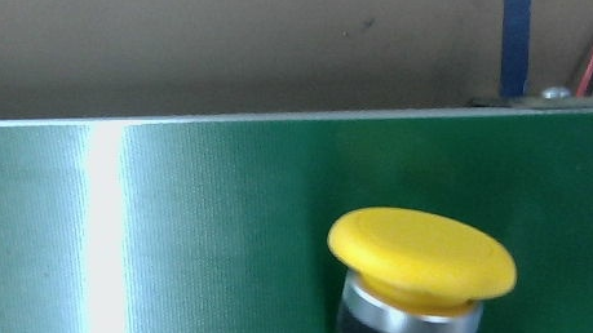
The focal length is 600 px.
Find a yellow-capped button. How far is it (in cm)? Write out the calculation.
Location: (424, 262)
Edge pixels: (328, 240), (513, 286)
Size in pixels = sqrt((513 - 328)**2 + (286 - 240)**2) = 191 px
Real size ~ 4.3 cm
Depth = focal length * real size / size in pixels = 600 * 4.3 / 191 = 13.5 cm
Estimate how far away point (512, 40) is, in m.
0.228
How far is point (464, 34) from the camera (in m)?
0.229
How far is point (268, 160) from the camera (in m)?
0.167
